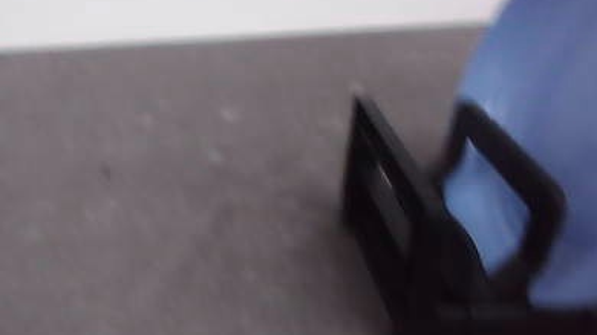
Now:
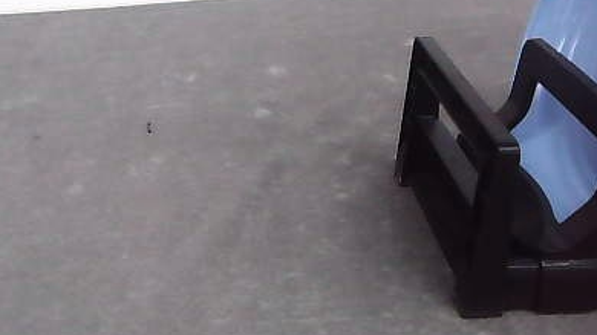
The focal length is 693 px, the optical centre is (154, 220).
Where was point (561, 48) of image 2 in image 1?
[488, 107]
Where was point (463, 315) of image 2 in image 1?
out of view
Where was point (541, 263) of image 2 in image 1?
[470, 313]
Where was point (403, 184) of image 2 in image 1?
[345, 231]
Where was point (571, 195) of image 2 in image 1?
[499, 245]
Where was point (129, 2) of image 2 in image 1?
[88, 44]
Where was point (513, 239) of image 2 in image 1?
[443, 288]
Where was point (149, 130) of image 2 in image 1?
[105, 174]
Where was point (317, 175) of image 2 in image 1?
[266, 220]
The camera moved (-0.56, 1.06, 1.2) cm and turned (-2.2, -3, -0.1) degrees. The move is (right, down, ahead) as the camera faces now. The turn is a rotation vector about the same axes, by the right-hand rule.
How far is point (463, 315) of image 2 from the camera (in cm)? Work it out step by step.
Match in image 1: out of view, so can't triangulate
Depth by eye ≈ 29.4 cm
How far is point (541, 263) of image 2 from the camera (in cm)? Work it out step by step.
Match in image 1: (470, 313)
Lens distortion: small
Corrected for the turn = (470, 313) rotated by (2.2, 3, 0.1) degrees = (513, 289)
Disparity in x = 513 - 541 = -28 px
Pixels from centre = 513 - 154 = 359 px
Depth = (focal length × move right - pixels from centre × move ahead) / disparity = (693 × (-0.56) - 359 × 1.2) / (-28) = (-388.08 - 430.8) / (-28) = -818.88 / (-28) = 29.2 cm
